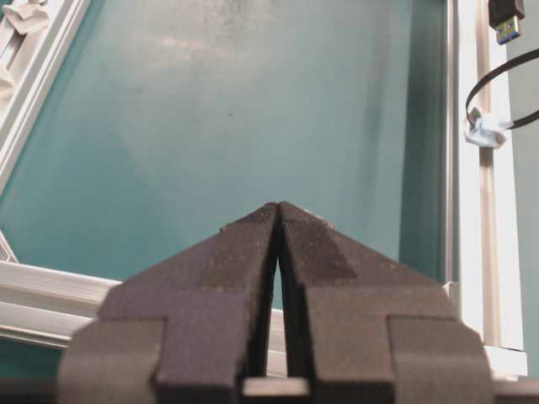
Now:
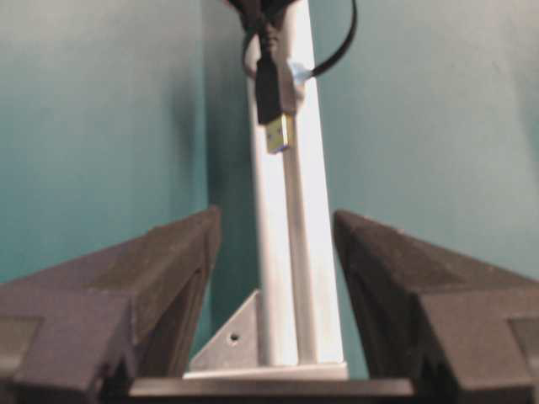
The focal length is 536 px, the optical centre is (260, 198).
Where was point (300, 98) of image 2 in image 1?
[500, 141]
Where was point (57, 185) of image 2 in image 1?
[282, 175]
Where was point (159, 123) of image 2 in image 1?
[367, 146]
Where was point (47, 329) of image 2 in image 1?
on the gripper
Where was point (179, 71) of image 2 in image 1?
[386, 112]
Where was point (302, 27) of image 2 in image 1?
[502, 92]
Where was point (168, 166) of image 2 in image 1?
[371, 179]
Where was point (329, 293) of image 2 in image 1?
[515, 295]
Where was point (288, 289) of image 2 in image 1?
[479, 285]
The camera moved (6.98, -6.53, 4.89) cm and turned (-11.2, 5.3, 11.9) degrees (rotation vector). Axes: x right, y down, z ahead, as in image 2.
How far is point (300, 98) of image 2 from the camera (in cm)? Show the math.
Match in image 1: (500, 141)
Lens distortion: small
Corrected for the turn = (500, 141) rotated by (11.2, -5.3, -11.9) degrees = (425, -9)
Parallax in x = 425 - 300 = 125 px
Pixels from centre = 425 - 260 = 165 px
Depth = (focal length · move right - pixels from centre · move ahead) / parallax = (536 · 6.98 - 165 · 4.89) / 125 = (3741.28 - 806.85) / 125 = 2934.43 / 125 = 23.5 cm
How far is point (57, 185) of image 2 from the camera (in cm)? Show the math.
Match in image 1: (282, 175)
Lens distortion: small
Corrected for the turn = (282, 175) rotated by (11.2, -5.3, -11.9) degrees = (216, 69)
Parallax in x = 216 - 57 = 159 px
Pixels from centre = 216 - 260 = -44 px
Depth = (focal length · move right - pixels from centre · move ahead) / parallax = (536 · 6.98 - (-44) · 4.89) / 159 = (3741.28 - (-215.16)) / 159 = 3956.44 / 159 = 24.9 cm
